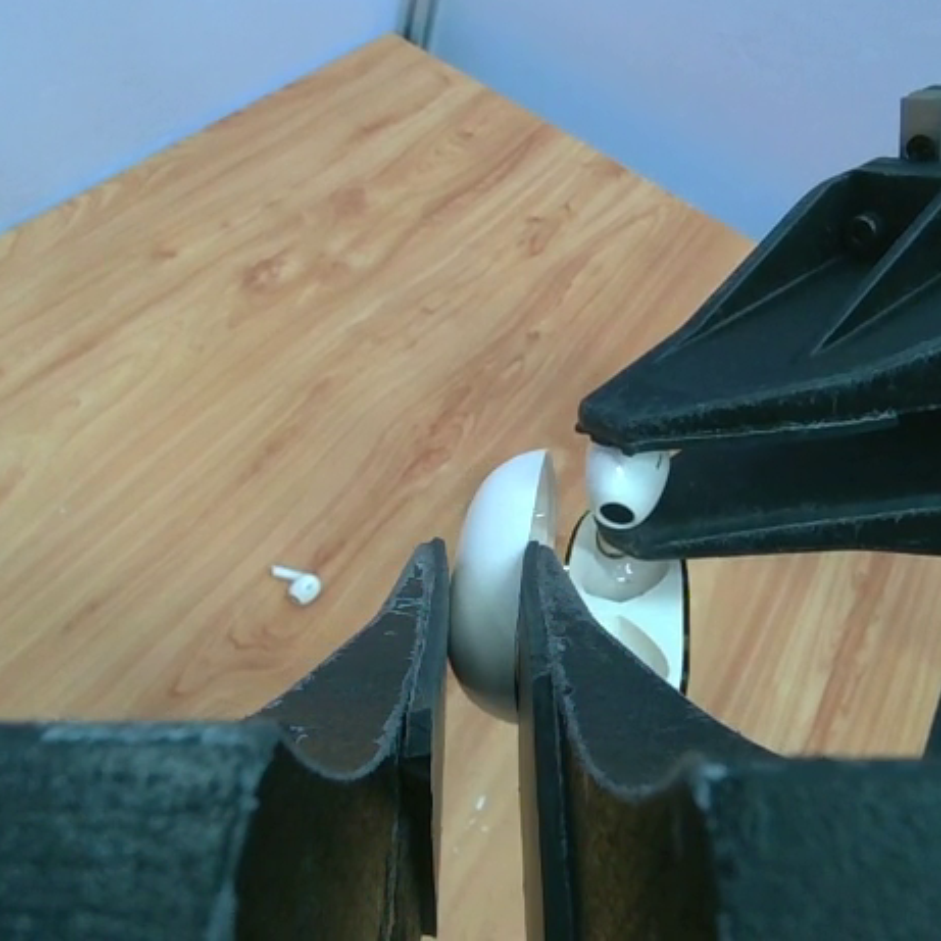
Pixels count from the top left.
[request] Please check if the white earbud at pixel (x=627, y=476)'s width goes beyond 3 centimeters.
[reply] nope
